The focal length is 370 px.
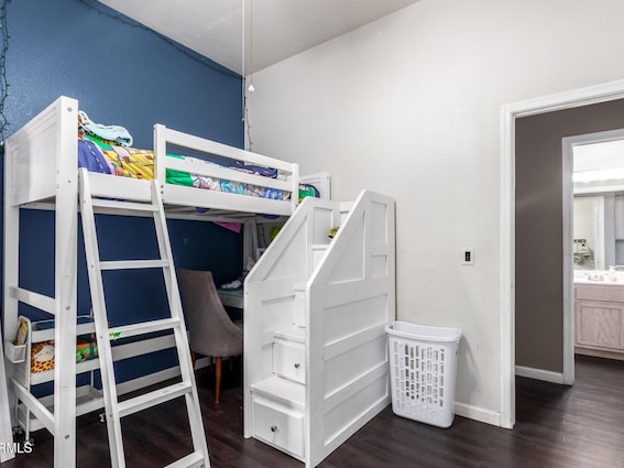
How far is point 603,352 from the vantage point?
3.83 m

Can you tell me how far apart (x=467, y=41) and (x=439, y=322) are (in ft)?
6.30

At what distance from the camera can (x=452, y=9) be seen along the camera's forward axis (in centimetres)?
256

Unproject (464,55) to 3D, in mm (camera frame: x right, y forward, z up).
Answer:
(1032, 2510, 1204)

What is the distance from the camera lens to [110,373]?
1520 mm

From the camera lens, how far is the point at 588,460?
199cm

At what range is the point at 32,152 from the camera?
1882 mm

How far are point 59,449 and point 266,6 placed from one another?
2.91 metres

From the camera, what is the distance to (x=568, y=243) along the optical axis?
320 cm

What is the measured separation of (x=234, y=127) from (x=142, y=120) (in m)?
1.01

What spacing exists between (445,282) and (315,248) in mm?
929

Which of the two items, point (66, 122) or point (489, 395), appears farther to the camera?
point (489, 395)

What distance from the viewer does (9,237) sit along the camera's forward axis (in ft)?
7.10

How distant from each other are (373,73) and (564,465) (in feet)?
9.19

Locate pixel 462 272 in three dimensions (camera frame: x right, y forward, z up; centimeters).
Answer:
(102, 251, -26)

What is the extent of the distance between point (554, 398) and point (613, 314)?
159 centimetres

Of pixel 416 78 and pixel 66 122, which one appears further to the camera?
pixel 416 78

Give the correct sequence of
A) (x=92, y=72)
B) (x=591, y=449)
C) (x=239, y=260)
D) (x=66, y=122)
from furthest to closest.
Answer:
(x=239, y=260), (x=92, y=72), (x=591, y=449), (x=66, y=122)

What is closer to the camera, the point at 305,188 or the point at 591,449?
the point at 591,449

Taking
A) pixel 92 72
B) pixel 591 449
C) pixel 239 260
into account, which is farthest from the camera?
pixel 239 260

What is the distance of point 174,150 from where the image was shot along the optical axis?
3.30 m

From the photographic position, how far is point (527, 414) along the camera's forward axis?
2531 mm

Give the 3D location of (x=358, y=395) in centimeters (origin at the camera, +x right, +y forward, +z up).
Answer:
(29, 231, -101)
